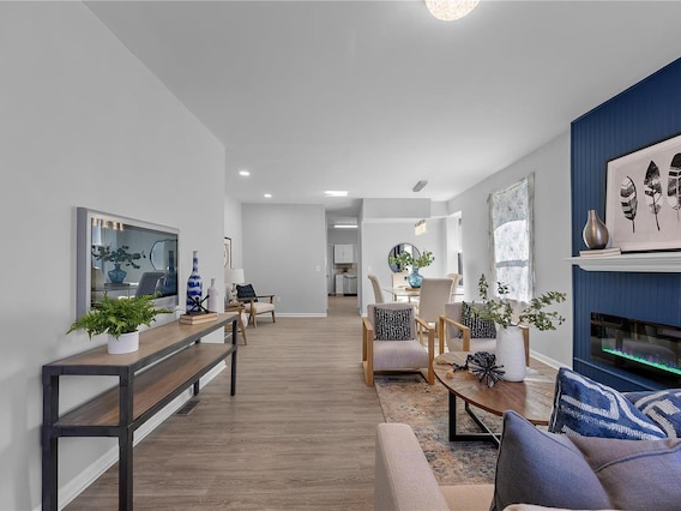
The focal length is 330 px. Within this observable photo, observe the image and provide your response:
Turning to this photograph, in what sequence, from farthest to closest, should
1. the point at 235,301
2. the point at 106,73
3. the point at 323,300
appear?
1. the point at 323,300
2. the point at 235,301
3. the point at 106,73

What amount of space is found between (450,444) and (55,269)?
2563 millimetres

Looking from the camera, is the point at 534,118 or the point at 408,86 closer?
the point at 408,86

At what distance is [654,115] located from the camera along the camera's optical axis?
2.57 m

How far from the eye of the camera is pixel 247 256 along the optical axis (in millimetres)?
7824

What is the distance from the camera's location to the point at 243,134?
12.2 ft

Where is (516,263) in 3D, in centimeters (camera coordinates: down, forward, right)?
(11, 474, 254)

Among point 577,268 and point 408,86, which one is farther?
point 577,268

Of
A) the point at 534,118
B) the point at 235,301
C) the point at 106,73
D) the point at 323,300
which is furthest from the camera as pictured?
the point at 323,300

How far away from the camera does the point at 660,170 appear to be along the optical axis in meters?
2.49

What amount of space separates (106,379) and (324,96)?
259 cm

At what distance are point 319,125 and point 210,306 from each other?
212 centimetres

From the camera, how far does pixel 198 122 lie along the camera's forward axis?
10.9ft

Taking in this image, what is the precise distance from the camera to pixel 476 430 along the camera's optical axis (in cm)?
245

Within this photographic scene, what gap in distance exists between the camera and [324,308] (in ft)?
26.0

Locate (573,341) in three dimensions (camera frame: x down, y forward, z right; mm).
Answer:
(906, 3454, 2465)

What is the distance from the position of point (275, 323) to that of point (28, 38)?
600 cm

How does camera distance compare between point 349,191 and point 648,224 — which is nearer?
point 648,224

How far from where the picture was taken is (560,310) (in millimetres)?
3750

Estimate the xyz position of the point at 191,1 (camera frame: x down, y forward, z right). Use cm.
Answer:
(-138, 184, -81)

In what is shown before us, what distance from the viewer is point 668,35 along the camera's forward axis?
2.08m

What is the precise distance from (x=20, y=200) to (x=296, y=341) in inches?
170

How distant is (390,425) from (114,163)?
218cm
